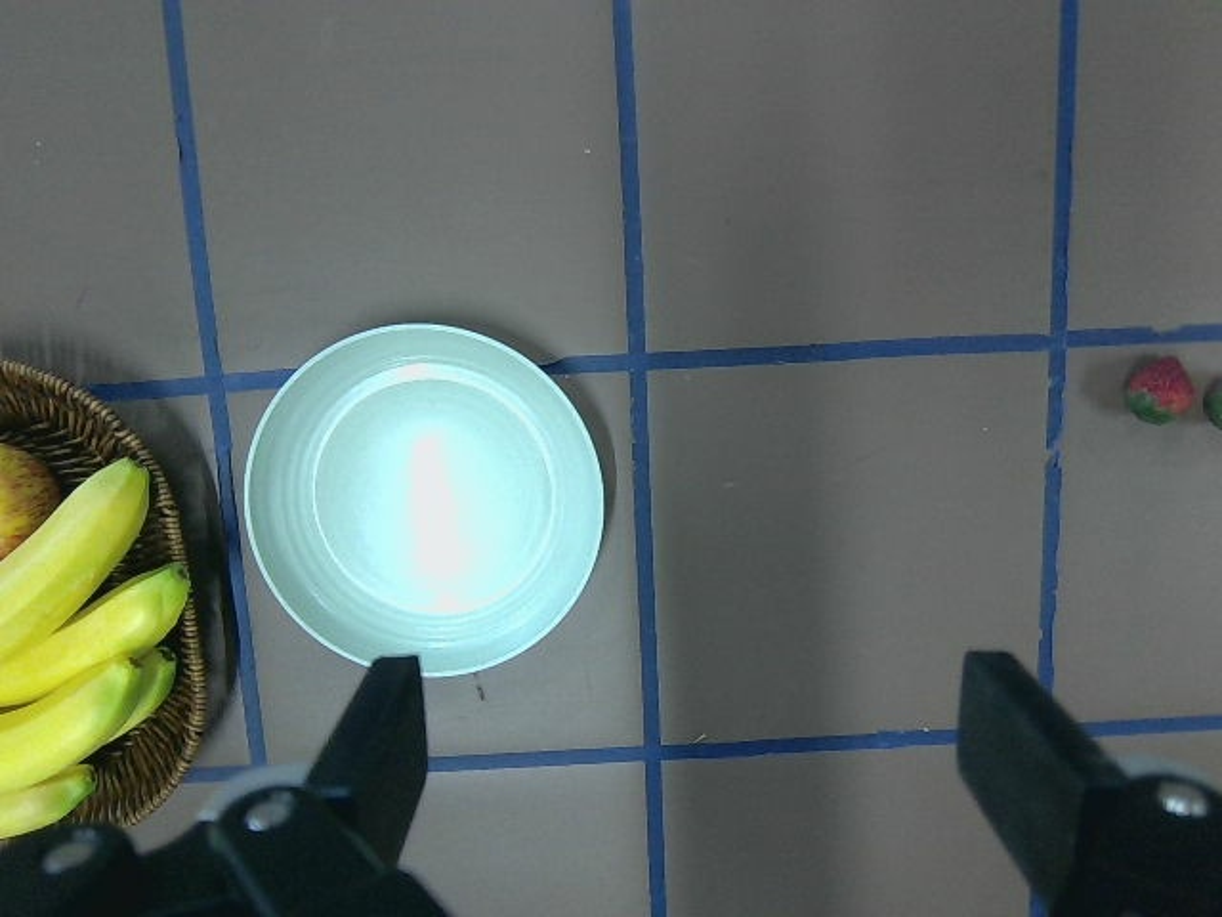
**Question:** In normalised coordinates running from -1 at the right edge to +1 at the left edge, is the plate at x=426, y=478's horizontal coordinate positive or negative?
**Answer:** positive

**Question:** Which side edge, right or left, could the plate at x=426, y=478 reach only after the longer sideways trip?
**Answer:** right

